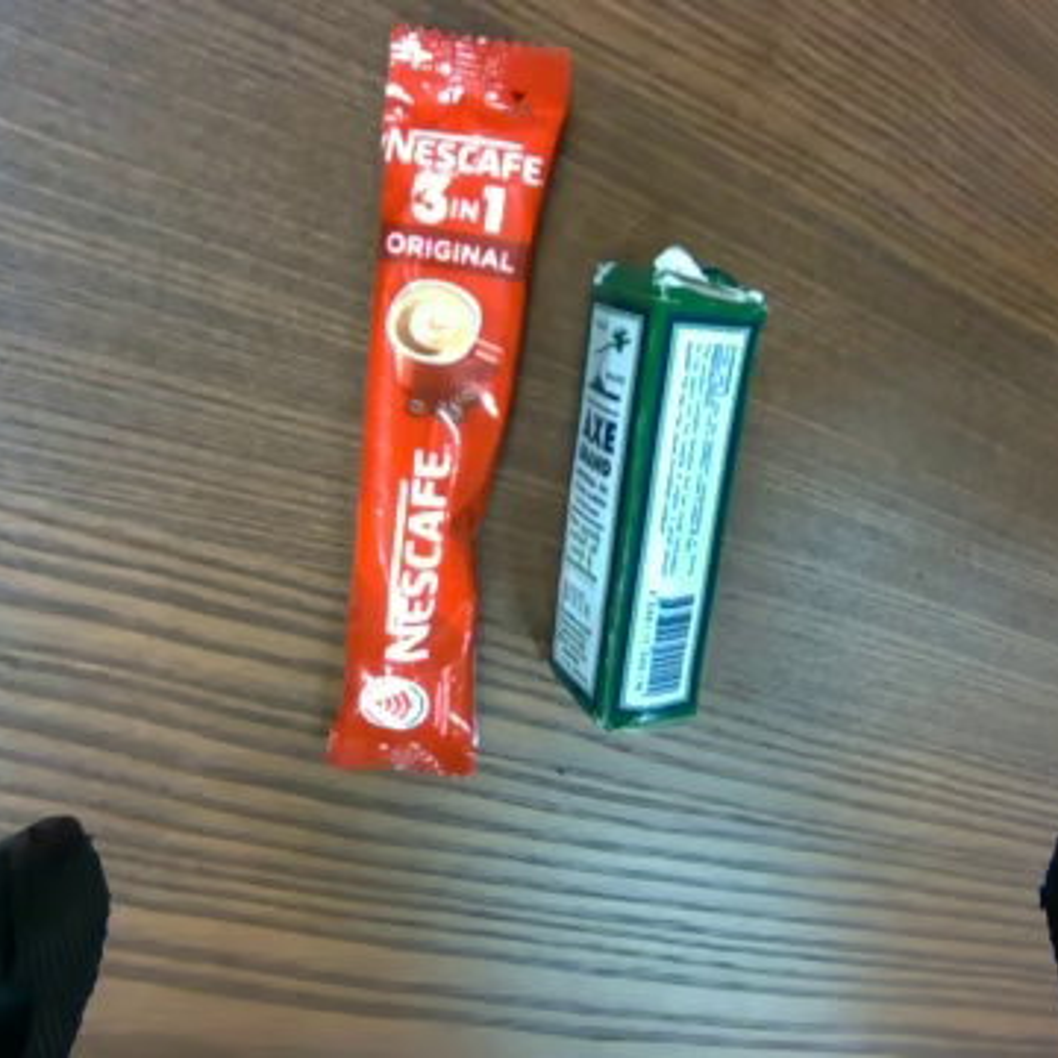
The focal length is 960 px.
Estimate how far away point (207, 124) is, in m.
0.173
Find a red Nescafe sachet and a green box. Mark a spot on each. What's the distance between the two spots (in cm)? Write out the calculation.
Red Nescafe sachet: at (430, 412), depth ~ 19.7 cm
Green box: at (648, 504), depth ~ 19.4 cm
Offset across the image ~ 4.8 cm
Depth offset = 19.7 - 19.4 = 0.3 cm
Distance = sqrt(offset across the image**2 + depth offset**2) = sqrt(4.8**2 + 0.3**2) = 4.8 cm
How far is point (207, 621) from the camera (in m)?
0.205
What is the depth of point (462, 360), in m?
0.195
